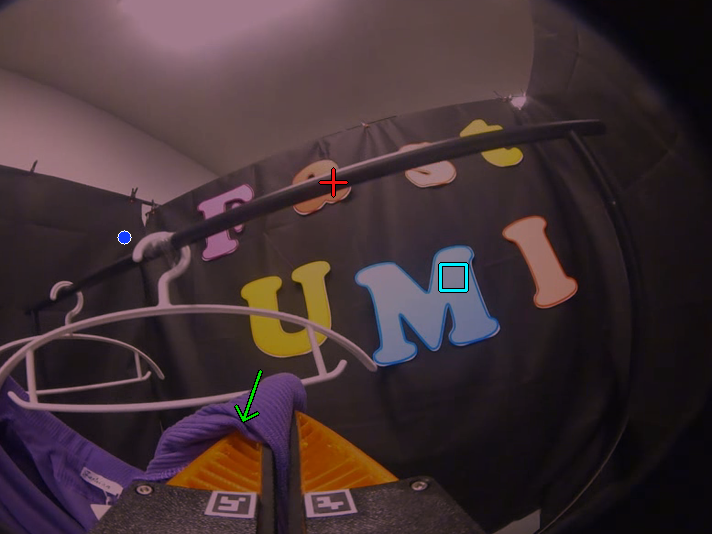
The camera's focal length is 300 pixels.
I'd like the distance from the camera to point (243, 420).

0.097 m.

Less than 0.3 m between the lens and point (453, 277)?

No.

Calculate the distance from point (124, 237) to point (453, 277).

1.370 m.

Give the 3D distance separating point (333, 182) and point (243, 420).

0.192 m.

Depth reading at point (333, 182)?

0.220 m.

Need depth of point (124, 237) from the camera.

1.045 m.

